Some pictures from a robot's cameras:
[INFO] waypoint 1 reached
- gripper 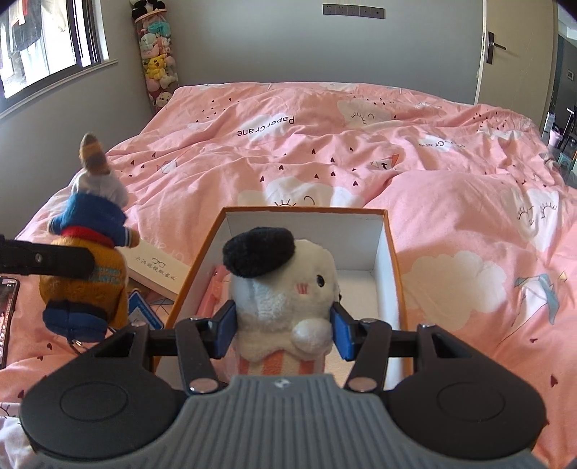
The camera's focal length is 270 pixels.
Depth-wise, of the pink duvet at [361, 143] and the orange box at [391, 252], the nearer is the orange box.
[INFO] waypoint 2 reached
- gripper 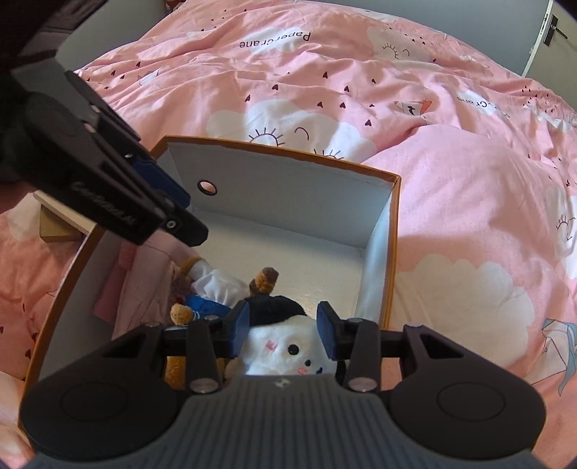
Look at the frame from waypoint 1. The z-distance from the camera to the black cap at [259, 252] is 12.7 cm.
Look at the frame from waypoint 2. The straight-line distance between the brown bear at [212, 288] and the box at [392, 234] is 13.3 cm.
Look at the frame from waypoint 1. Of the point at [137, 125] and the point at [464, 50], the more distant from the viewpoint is the point at [137, 125].
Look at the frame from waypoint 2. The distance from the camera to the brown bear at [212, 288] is 19.1 cm.
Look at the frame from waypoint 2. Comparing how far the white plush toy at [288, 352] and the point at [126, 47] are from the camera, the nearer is the white plush toy at [288, 352].
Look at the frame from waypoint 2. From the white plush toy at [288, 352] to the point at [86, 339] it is 16.8 cm.
